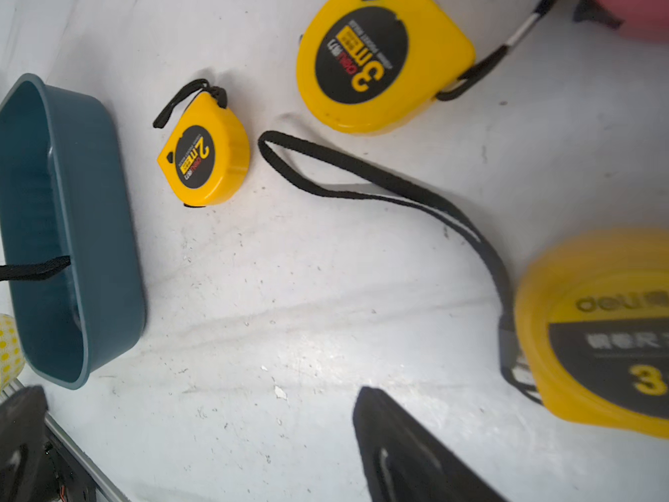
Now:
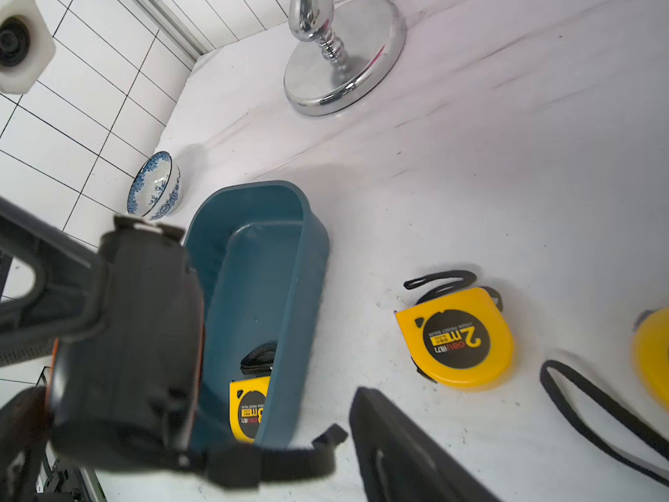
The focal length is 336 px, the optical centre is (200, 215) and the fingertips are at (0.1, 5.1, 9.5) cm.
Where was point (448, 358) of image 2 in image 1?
[195, 179]
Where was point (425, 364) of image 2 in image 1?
[185, 195]
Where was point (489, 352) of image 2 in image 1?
[215, 155]
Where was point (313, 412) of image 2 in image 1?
[152, 284]
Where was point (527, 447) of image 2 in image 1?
[276, 222]
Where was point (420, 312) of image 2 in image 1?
[169, 147]
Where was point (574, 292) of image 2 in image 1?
[274, 49]
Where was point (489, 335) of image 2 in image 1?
[212, 138]
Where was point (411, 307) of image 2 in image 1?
[165, 146]
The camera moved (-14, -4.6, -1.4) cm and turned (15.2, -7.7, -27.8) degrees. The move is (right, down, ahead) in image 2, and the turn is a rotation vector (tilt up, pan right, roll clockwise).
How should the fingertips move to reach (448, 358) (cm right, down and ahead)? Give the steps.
In image 1: (195, 179)
Lens distortion: small
With the camera's turn undone = (195, 179) rotated by (-15.2, 7.7, 27.8) degrees = (235, 278)
Shift in x = 235 - 448 = -213 px
Pixels from centre = 235 - 200 = 35 px
Depth = (focal length * move right - pixels from centre * move ahead) / shift = (336 * (-14) - 35 * (-1.4)) / (-213) = (-4704 - (-49)) / (-213) = -4655 / (-213) = 21.9 cm
Right of the camera ~ 16.3 cm
Down from the camera ~ 8.7 cm
Offset = (right, down, depth) - fingertips = (16.3, 8.7, 21.9) - (0.1, 5.1, 9.5) = (16.2, 3.6, 12.4) cm
Between the fingers? no
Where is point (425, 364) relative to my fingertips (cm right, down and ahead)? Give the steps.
In image 1: (185, 195)
Lens distortion: small
With the camera's turn undone = (185, 195) rotated by (-15.2, 7.7, 27.8) degrees = (218, 288)
Shift in x = 218 - 425 = -207 px
Pixels from centre = 218 - 200 = 18 px
Depth = (focal length * move right - pixels from centre * move ahead) / shift = (336 * (-14) - 18 * (-1.4)) / (-207) = (-4704 - (-25.2)) / (-207) = -4678.8 / (-207) = 22.6 cm
Right of the camera ~ 15.3 cm
Down from the camera ~ 9.4 cm
Offset = (right, down, depth) - fingertips = (15.3, 9.4, 22.6) - (0.1, 5.1, 9.5) = (15.2, 4.3, 13.1) cm
Between the fingers? no
